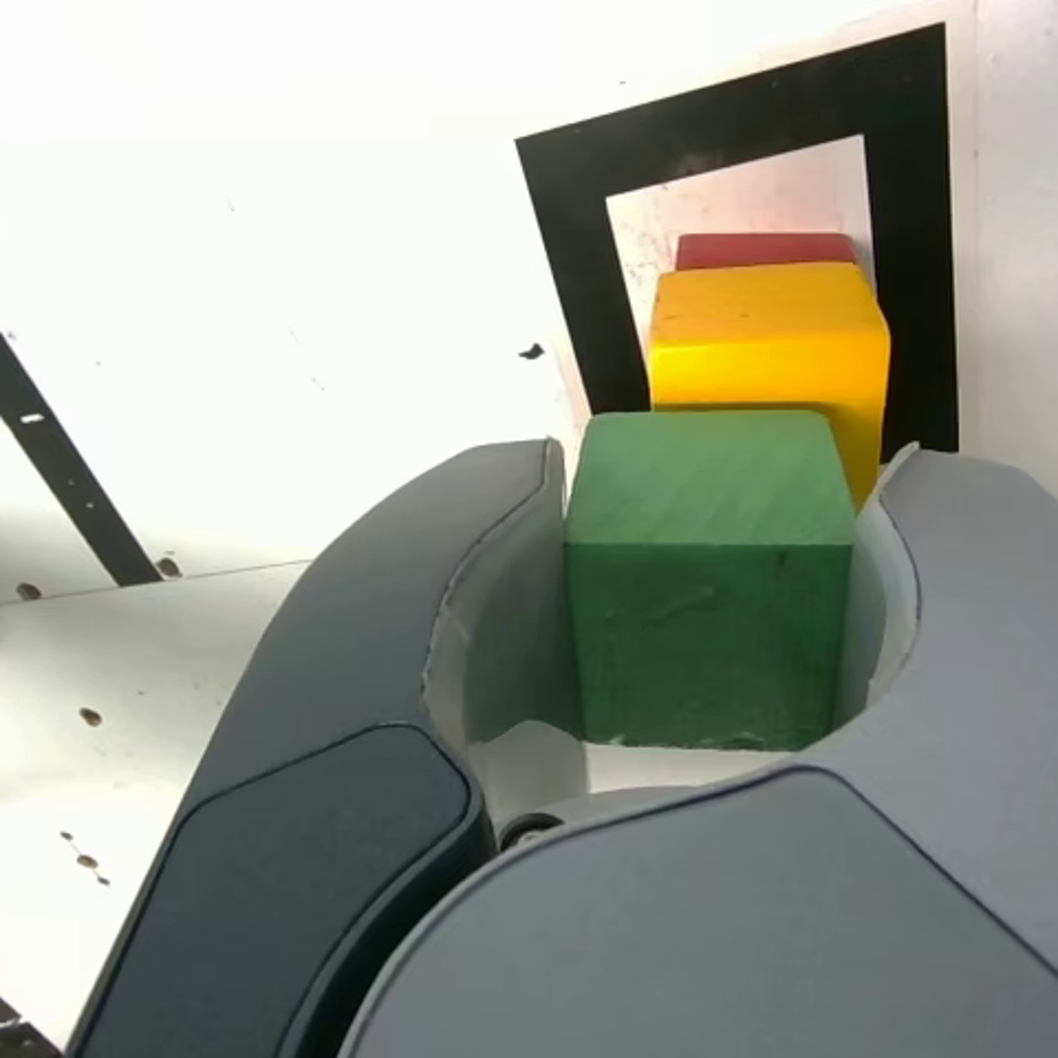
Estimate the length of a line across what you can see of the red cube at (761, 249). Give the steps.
Physical size: about 4.3 cm
Endpoints: (677, 252), (855, 247)
Size in pixels = sqrt((855 - 677)^2 + (252 - 247)^2) = 178 px
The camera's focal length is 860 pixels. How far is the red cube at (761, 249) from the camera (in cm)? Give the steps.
Distance = focal length * physical size / size in pixels = 860 * 4.3 / 178 = 20.8 cm
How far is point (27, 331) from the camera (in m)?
0.258
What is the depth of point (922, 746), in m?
0.064
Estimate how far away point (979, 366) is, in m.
0.223
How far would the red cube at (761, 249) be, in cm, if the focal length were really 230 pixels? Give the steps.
Distance = focal length * physical size / size in pixels = 230 * 4.3 / 178 = 5.6 cm
